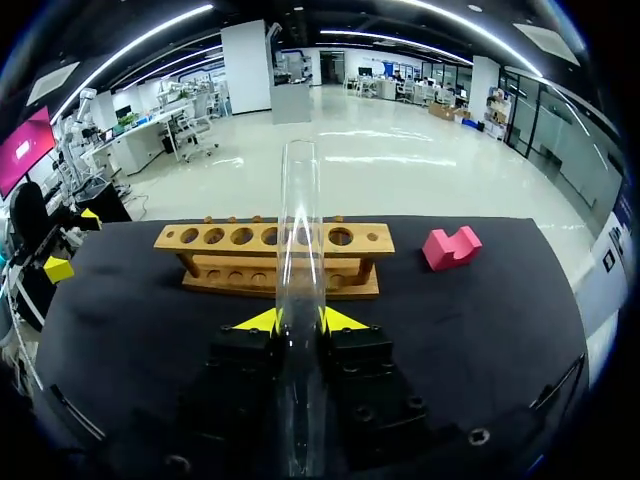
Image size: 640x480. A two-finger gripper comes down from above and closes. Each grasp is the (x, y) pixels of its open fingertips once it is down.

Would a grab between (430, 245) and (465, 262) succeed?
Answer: No

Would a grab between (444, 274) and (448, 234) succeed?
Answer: Yes

